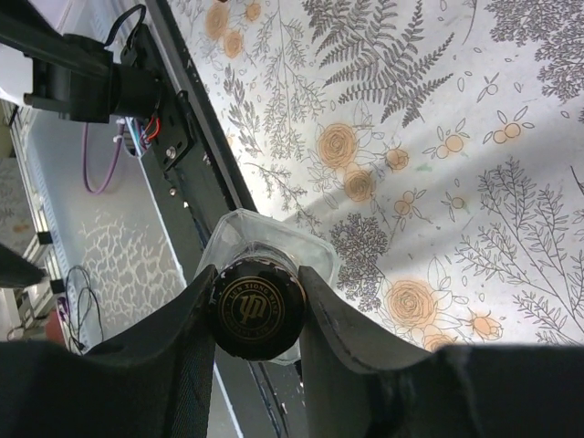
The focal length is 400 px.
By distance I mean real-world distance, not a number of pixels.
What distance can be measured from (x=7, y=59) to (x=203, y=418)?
0.438 meters

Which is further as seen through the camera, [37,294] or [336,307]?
[37,294]

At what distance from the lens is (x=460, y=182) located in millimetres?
296

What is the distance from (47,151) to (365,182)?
709 millimetres

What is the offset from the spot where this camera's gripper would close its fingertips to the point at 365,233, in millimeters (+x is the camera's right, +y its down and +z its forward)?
(75, -8, 196)

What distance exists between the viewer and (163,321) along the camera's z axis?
8.8 centimetres

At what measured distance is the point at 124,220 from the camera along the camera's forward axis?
588 mm

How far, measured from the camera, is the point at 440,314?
31.1 cm

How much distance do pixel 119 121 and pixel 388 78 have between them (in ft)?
1.372

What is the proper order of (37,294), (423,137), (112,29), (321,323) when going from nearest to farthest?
(321,323) < (423,137) < (112,29) < (37,294)

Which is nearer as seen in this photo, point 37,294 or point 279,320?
point 279,320

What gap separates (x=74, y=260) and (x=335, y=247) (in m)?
0.575

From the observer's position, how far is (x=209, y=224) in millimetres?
469

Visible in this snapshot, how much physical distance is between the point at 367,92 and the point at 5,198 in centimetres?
221.0

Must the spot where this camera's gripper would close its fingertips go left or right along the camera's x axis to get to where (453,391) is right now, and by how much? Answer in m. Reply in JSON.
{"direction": "right", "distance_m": 0.026}

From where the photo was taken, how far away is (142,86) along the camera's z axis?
47.3 cm

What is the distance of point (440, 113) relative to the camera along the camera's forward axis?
300mm

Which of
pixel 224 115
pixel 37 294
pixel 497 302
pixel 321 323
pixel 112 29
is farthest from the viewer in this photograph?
pixel 37 294

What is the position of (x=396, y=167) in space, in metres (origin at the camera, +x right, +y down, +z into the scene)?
(0.083, -0.041, 0.324)

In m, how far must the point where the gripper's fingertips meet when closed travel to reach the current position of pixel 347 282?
0.223

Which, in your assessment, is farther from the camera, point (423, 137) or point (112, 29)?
point (112, 29)

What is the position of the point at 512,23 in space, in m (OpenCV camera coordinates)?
(0.144, -0.128, 0.269)

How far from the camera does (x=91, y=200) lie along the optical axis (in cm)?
65.6

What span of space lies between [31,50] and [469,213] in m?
0.277

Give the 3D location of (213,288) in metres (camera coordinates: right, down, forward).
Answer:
(-0.023, 0.020, 0.113)

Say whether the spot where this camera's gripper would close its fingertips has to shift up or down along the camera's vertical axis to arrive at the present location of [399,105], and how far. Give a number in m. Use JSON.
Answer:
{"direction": "up", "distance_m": 0.110}

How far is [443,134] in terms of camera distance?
300mm
